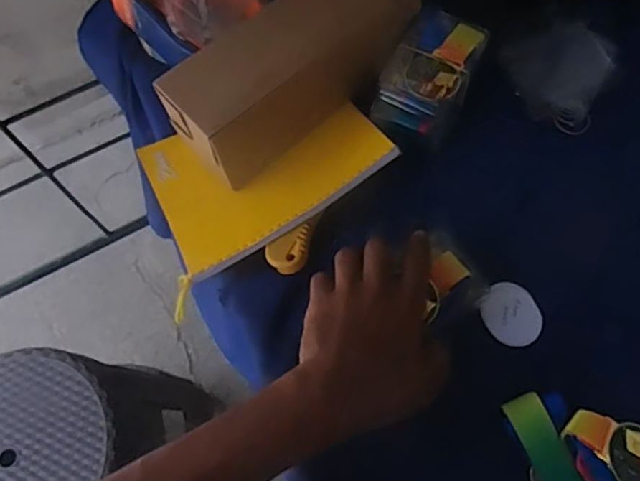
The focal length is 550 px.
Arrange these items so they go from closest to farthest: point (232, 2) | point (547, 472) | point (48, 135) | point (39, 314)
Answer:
point (547, 472) → point (232, 2) → point (48, 135) → point (39, 314)

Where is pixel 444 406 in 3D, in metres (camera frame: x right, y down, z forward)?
(0.092, 0.122, 0.413)

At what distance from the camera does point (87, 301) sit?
1.475 meters

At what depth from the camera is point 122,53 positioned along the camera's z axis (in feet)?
1.847

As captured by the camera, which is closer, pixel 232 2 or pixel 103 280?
pixel 232 2

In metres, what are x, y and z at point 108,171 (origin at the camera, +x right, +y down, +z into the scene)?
(-0.586, -0.192, 1.559)

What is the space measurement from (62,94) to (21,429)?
0.482 m

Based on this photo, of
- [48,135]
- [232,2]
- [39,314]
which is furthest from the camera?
[39,314]

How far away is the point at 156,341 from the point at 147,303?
0.333ft

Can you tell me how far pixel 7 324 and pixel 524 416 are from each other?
1381 mm

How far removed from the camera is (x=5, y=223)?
1.456 m

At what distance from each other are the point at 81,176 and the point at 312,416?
1356 mm

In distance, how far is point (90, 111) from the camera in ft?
2.630

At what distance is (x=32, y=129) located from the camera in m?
0.750

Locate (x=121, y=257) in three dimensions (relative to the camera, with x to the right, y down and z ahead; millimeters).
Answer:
(-523, 43, 1494)

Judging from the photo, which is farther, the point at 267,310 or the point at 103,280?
the point at 103,280

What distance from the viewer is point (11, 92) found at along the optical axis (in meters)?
0.694

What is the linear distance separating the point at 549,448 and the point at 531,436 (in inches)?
0.54

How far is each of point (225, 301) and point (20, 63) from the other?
421 mm

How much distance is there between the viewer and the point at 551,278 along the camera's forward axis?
46.3cm

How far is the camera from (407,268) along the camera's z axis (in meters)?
0.418

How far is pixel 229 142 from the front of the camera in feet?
1.462

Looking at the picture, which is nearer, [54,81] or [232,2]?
[232,2]
